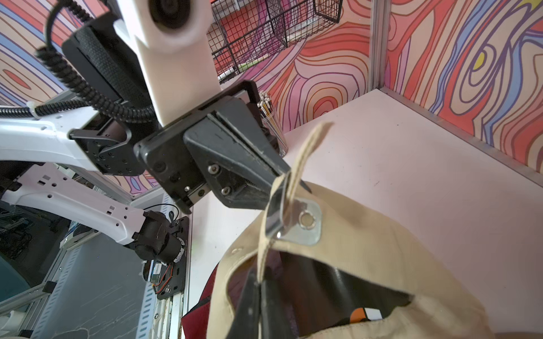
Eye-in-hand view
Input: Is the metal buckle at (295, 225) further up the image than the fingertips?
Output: Yes.
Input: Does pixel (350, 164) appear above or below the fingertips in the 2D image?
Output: Pixel (350, 164) appears above the fingertips in the 2D image.
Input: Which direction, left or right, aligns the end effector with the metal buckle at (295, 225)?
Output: Right, judging by the image.
